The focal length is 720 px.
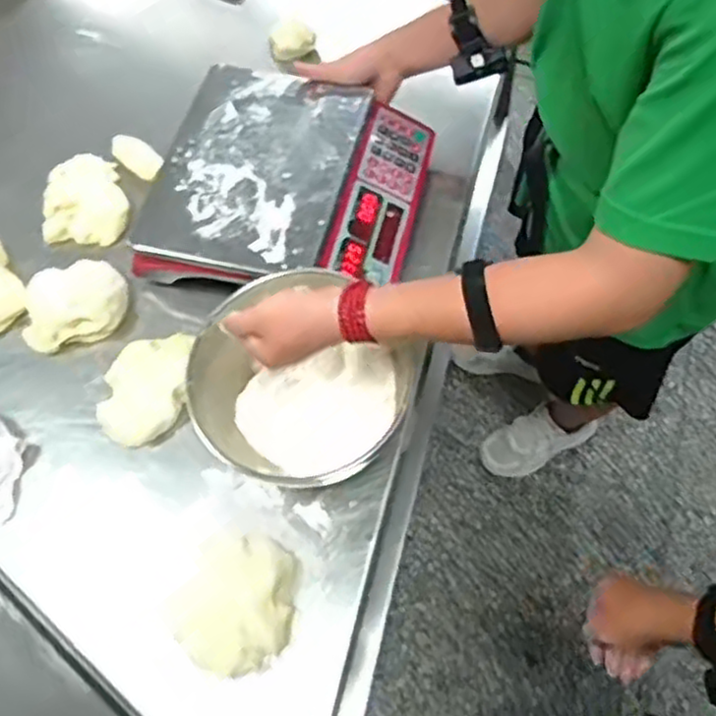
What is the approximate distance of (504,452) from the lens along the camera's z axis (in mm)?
1513

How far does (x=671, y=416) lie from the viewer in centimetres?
153.1

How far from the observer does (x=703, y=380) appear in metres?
1.550

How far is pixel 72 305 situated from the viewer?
871mm

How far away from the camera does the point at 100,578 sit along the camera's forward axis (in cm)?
79.7

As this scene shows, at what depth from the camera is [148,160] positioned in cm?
98.3

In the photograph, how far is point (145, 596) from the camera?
0.780 meters

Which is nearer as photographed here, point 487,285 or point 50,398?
point 487,285

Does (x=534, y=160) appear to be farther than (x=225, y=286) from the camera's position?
No

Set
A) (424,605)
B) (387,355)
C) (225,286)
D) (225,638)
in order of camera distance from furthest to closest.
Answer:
(424,605) → (225,286) → (387,355) → (225,638)

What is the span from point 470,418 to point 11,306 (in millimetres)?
965

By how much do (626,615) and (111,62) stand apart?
105.4cm

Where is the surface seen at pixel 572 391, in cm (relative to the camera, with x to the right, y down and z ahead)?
(31.2, 4.4, 103.1)

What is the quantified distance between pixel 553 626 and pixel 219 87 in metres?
1.143

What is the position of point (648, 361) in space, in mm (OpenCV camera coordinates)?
(373, 1, 904)

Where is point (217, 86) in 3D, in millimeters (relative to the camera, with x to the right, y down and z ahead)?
(-176, -349, 897)

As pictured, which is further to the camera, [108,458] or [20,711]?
[108,458]

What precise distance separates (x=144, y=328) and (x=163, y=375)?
0.088 metres

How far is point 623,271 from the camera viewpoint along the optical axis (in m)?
0.537

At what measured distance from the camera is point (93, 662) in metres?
0.760

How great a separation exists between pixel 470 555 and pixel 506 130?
894mm

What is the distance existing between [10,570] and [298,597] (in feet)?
0.988

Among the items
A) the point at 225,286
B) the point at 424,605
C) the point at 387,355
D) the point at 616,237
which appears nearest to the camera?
the point at 616,237
